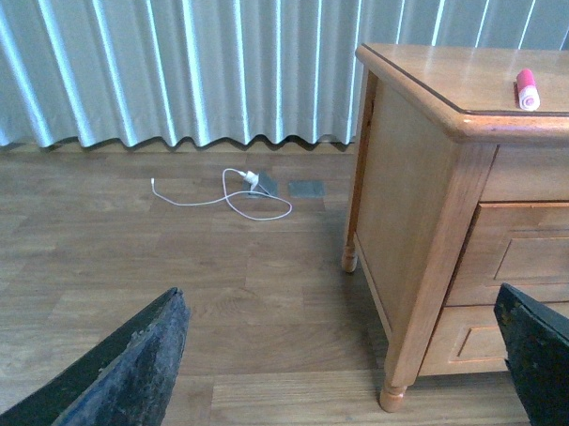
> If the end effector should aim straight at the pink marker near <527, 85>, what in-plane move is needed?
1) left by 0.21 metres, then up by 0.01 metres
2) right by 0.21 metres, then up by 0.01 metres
2) right by 0.21 metres, then up by 0.01 metres
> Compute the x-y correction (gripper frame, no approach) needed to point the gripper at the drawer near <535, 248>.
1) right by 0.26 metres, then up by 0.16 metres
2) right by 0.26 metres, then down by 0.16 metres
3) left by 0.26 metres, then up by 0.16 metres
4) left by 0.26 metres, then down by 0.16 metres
2) right by 0.26 metres, then down by 0.16 metres
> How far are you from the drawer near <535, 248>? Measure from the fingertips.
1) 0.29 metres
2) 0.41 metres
2) 0.41 metres
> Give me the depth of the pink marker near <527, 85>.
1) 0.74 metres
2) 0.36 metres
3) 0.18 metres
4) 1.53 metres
2) 0.36 metres
